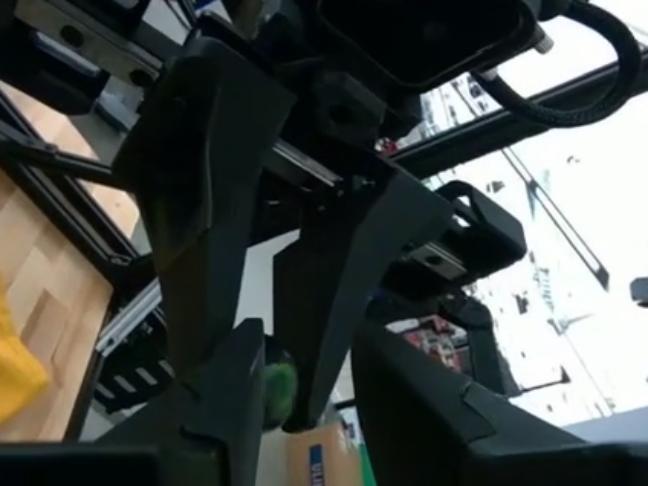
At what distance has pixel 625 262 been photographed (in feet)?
12.42

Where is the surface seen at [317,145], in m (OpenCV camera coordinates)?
(-0.003, -0.033, 0.172)

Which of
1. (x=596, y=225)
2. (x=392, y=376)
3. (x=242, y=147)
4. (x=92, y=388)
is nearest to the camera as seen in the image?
(x=392, y=376)

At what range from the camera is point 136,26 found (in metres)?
0.14

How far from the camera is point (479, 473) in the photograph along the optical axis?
57 mm

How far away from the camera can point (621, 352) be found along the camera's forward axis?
3637 millimetres

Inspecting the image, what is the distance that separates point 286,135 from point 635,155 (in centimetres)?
378.6

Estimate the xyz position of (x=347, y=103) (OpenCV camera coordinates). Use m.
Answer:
(0.007, -0.043, 0.156)

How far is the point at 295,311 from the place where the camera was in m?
0.15

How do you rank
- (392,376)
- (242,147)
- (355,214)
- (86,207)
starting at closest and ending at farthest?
(392,376), (242,147), (355,214), (86,207)

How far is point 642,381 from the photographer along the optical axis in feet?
11.47

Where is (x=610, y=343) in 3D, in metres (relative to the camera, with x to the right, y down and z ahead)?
(2.012, 0.712, 3.694)

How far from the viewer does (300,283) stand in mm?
154

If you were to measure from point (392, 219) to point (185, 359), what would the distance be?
84 millimetres

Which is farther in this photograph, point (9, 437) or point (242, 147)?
point (9, 437)

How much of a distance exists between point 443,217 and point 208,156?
0.296ft

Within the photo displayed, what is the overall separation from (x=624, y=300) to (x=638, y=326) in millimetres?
207

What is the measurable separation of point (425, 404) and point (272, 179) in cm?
11.6

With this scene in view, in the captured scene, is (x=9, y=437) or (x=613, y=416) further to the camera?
(x=613, y=416)

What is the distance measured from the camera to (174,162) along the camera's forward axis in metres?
0.14

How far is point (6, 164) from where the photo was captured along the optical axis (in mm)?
539

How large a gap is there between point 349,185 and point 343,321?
54 millimetres

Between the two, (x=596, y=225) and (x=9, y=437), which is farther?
(x=596, y=225)
